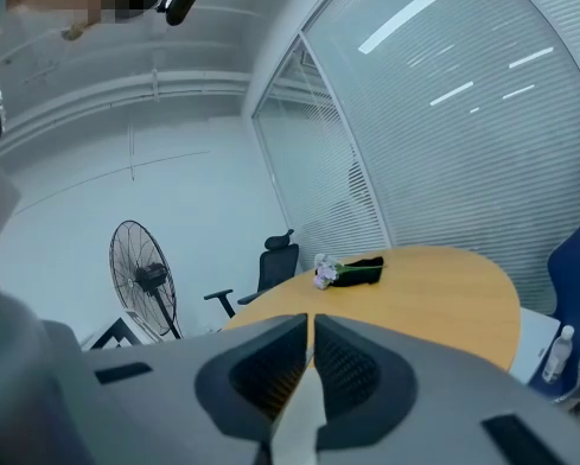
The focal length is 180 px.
Input: Let me know the depth of the spot at (401,197). (in cm) Answer in a sentence.
Output: The spot at (401,197) is at a depth of 79.1cm.
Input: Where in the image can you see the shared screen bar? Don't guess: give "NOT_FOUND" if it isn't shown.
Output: NOT_FOUND
Input: Calculate the distance from the spot at (266,262) to the spot at (161,282). (in cm) Answer in a sentence.
Output: Measured in 3D, the distance from the spot at (266,262) to the spot at (161,282) is 88.3cm.
Input: Where in the image do you see the flowers, and how far from the camera (in cm)? Don't guess: give "NOT_FOUND" if it isn't shown.
Output: (326,271), 69.3cm
